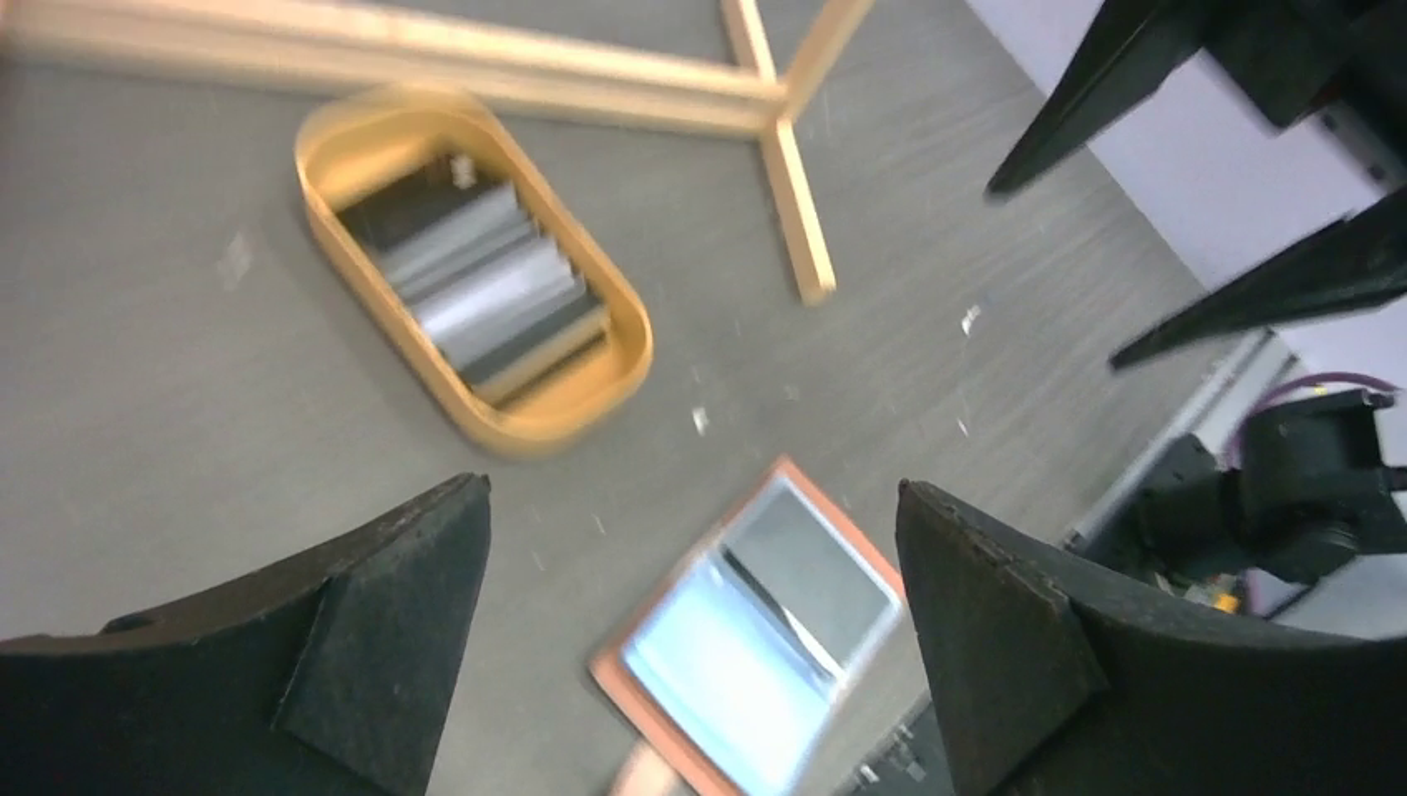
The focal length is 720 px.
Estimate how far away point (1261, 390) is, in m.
0.58
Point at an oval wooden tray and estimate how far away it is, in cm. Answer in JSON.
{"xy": [369, 136], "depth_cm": 35.9}
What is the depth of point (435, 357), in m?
0.32
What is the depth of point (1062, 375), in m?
0.50
